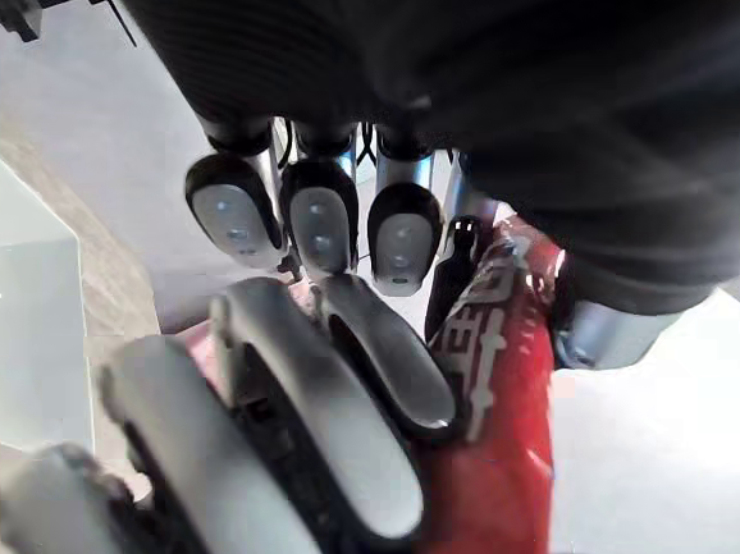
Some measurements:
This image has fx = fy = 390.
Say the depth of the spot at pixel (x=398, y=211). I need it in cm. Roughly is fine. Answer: 10 cm.
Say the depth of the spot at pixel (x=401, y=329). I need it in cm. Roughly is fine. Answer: 9 cm.
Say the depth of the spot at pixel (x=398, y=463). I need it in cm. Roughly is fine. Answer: 7 cm.
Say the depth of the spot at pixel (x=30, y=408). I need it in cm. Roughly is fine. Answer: 31 cm.
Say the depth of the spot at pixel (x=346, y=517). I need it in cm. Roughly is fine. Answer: 6 cm.
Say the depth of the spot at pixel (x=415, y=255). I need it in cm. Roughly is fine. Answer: 11 cm.
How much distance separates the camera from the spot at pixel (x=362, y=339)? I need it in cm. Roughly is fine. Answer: I'd estimate 8 cm.
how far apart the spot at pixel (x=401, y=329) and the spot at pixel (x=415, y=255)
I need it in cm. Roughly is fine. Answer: Around 3 cm, point to point.
